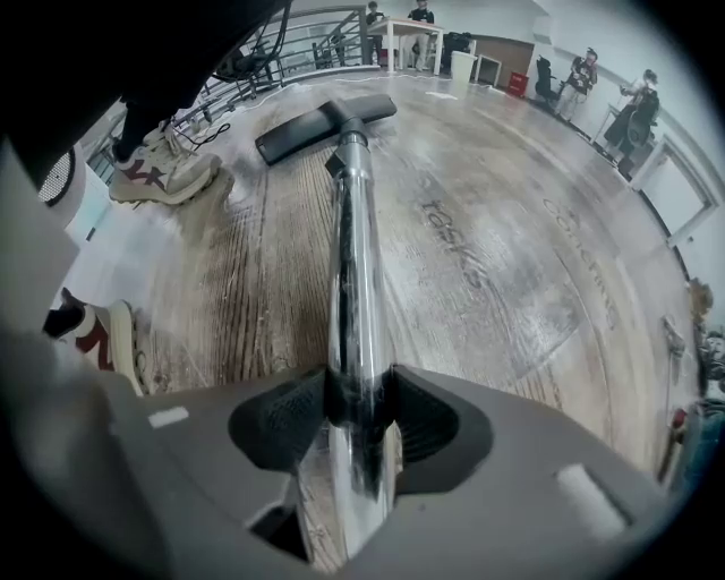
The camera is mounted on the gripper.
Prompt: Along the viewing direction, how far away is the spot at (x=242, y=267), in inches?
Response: 5.5 inches

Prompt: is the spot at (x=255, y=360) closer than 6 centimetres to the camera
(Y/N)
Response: N

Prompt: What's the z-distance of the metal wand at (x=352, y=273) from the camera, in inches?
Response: 4.0 inches

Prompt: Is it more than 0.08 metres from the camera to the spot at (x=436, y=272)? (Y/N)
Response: Y

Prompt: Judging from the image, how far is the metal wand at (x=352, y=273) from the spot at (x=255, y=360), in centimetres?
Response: 9.7 centimetres

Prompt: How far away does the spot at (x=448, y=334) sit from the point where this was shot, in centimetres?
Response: 10.7 centimetres

